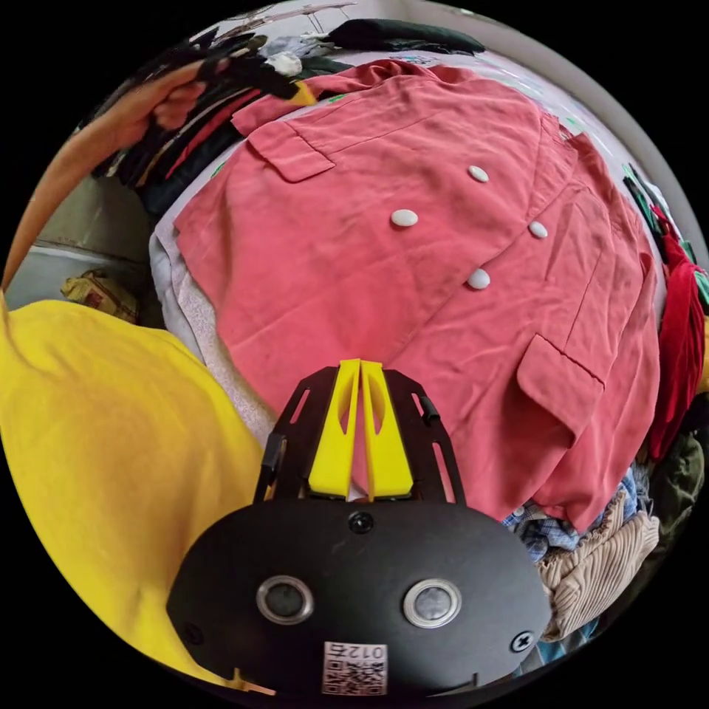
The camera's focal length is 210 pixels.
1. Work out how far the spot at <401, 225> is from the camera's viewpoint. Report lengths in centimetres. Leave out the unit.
17.6
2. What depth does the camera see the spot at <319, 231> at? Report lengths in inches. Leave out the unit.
7.5
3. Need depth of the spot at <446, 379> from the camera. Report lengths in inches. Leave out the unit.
7.2
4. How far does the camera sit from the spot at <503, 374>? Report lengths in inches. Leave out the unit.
6.8
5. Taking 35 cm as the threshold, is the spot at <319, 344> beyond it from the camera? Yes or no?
No.
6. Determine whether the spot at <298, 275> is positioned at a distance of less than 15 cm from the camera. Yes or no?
No.
